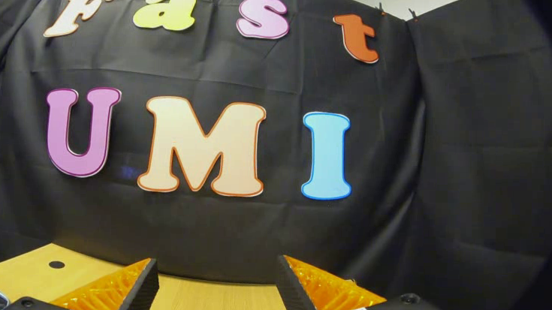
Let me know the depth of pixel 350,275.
83.0 cm

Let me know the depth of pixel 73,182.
53.4 cm

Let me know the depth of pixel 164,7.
67.2 cm

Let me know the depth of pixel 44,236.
50.1 cm

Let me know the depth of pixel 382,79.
87.8 cm

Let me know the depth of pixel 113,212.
57.2 cm

